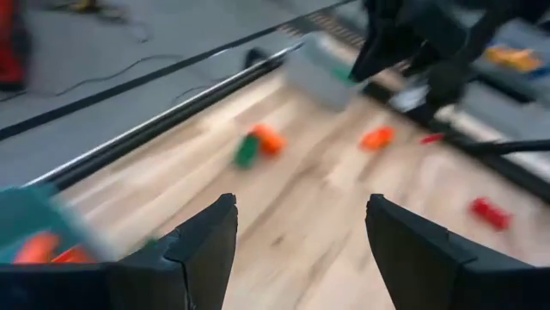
The camera is separated from point [202, 38] by 228.4 cm.
In camera coordinates, point [411, 158] has a depth of 61.0 cm.
From point [304, 83] to point [411, 158] it is 29.4 cm.
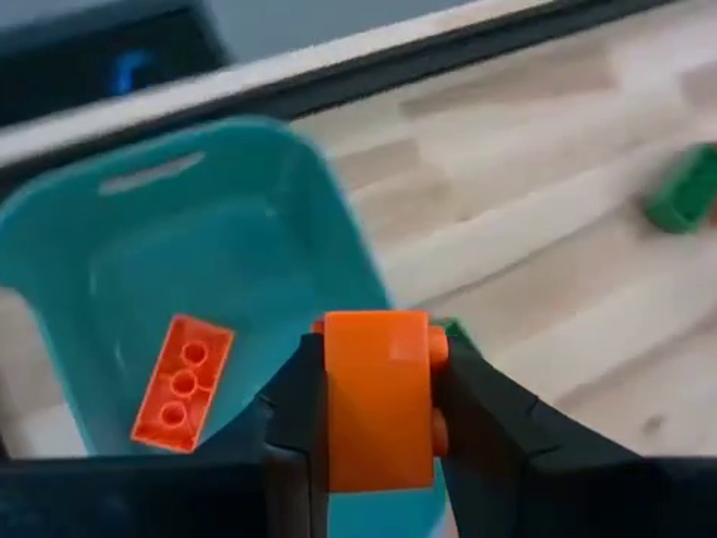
The camera is separated from point [339, 366] by 8.7 cm.
In camera coordinates, point [625, 498] has a depth of 4.3 cm.
From point [638, 341] to point [366, 117] it is 24.4 cm.
